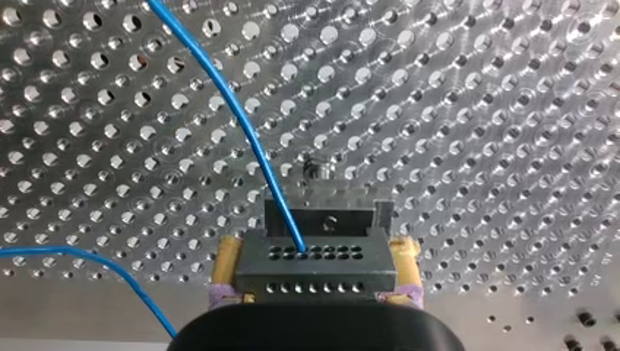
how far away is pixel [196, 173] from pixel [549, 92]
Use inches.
Approximately 8.1 in
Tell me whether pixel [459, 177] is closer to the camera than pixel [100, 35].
Nope
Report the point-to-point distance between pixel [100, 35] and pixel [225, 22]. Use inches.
Approximately 2.6 in
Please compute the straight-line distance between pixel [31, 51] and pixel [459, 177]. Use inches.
Approximately 9.8 in
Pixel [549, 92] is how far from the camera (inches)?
Approximately 9.5 in
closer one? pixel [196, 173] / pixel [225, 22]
Pixel [225, 22]
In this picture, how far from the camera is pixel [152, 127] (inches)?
Approximately 9.9 in
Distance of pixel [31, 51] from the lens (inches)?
Approximately 9.1 in
